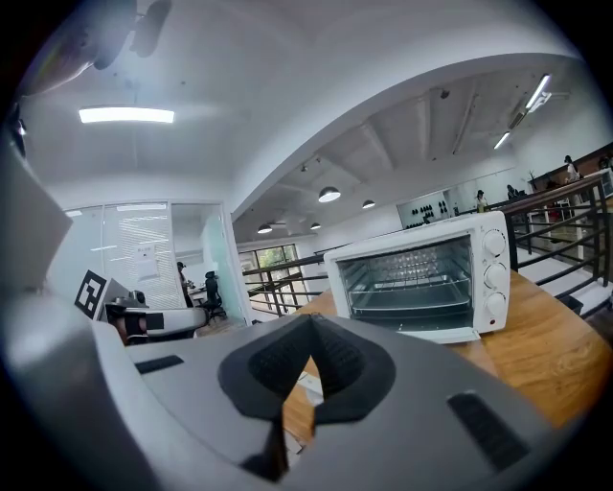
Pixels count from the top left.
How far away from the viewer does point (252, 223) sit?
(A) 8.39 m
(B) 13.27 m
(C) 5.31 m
C
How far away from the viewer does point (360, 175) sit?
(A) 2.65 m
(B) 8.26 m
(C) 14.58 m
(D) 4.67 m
D
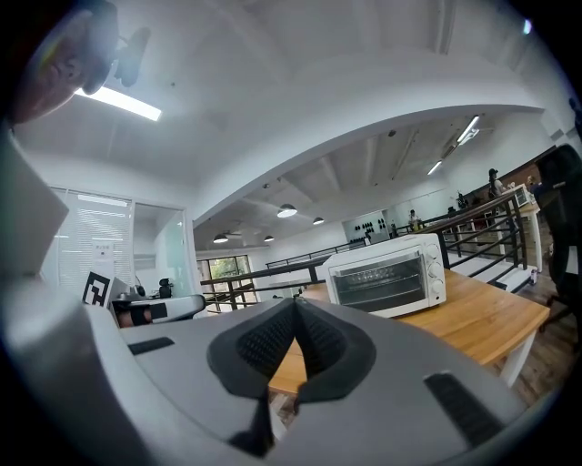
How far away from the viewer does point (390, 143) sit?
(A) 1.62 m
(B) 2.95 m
B
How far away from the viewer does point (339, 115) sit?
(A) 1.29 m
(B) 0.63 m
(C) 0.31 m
A
